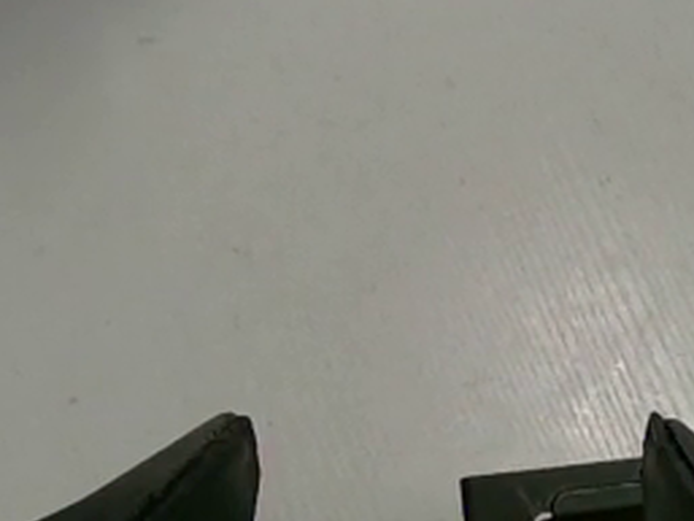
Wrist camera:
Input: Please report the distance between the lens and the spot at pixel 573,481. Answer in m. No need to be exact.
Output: 0.22
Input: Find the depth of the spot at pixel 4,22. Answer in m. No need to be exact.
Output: 0.45
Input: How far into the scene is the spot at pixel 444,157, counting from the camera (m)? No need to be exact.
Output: 0.40
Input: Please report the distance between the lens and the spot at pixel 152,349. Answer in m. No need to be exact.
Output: 0.39
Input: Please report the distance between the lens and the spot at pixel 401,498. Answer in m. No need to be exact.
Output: 0.36
